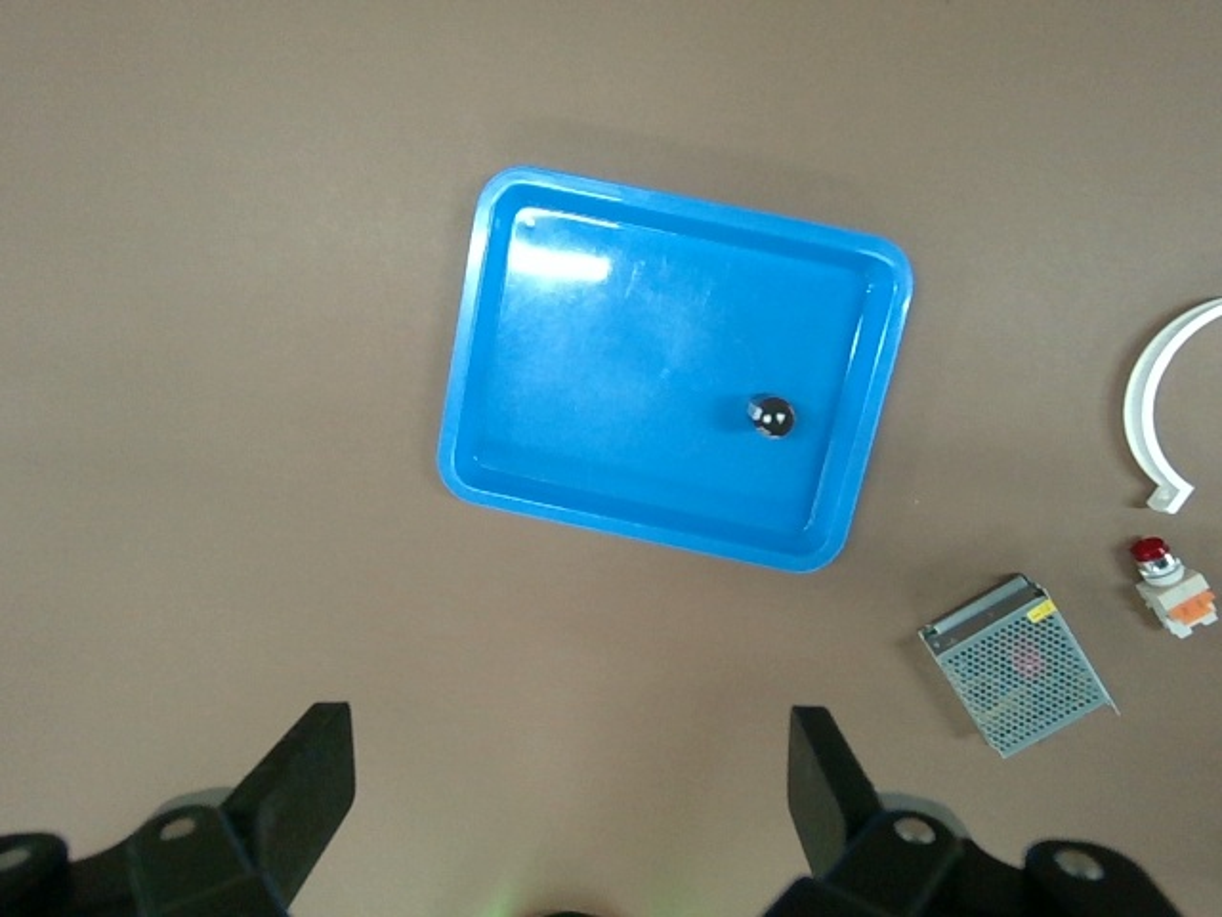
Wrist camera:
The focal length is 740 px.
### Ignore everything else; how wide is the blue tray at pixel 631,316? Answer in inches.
about 13.1 in

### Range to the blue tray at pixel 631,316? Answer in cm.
about 59.3 cm

